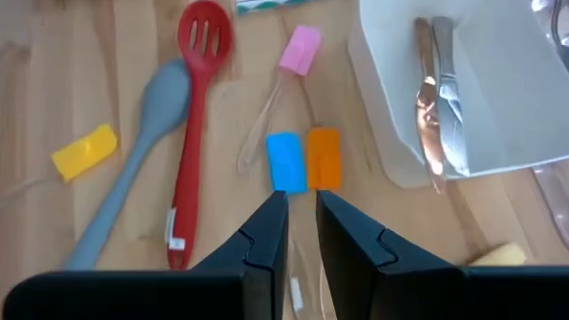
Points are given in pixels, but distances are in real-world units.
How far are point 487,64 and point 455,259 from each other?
0.628ft

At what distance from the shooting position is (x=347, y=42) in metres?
0.34

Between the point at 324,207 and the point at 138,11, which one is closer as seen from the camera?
the point at 324,207

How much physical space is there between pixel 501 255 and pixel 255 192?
8.62 inches

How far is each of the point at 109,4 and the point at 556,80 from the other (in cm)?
44.2

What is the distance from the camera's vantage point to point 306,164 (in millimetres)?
295

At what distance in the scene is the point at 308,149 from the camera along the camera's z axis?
0.30 meters

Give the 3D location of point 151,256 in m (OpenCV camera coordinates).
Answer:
(-0.116, 0.084, 0.270)

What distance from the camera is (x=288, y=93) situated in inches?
12.55

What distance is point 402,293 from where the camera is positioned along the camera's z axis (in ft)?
0.18

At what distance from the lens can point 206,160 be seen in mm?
297

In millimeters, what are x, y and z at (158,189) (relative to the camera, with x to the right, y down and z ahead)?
(-116, 27, 287)

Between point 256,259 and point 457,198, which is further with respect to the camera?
point 457,198

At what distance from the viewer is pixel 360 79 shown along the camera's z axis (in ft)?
1.03

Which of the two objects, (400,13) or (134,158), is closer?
(134,158)

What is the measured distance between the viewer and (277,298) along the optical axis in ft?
0.23

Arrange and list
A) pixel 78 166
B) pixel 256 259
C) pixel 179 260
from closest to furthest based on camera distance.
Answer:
pixel 256 259 < pixel 179 260 < pixel 78 166

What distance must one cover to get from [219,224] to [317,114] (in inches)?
5.61

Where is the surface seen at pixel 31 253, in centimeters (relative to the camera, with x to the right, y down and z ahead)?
(-22.1, 8.2, 26.7)

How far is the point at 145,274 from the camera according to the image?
0.04 metres

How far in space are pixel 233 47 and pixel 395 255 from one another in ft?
1.02

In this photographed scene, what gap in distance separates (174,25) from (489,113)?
344 mm

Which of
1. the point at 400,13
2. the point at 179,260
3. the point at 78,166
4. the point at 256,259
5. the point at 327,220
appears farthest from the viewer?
the point at 400,13
